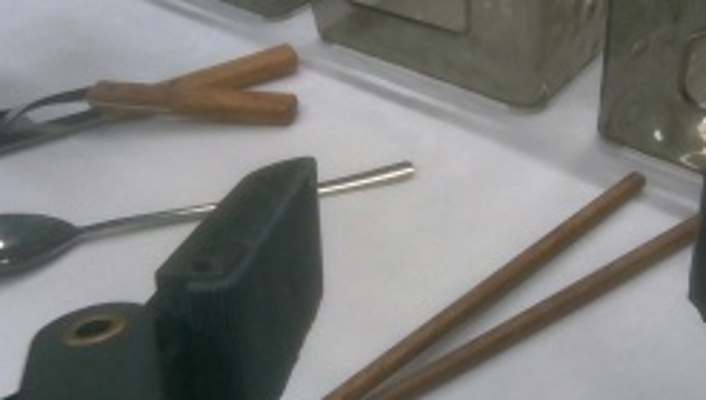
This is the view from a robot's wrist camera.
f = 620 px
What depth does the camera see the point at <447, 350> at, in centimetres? Close to 19.3 cm.
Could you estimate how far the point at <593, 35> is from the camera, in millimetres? The point at <593, 35> sits about 282 mm away.
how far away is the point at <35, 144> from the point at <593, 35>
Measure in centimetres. I get 27.4 cm.
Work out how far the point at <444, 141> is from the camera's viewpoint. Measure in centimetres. I'd estimate 27.2 cm.
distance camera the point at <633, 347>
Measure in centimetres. It's roughly 18.0 cm from the lens.
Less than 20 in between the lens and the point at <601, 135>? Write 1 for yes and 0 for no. 1
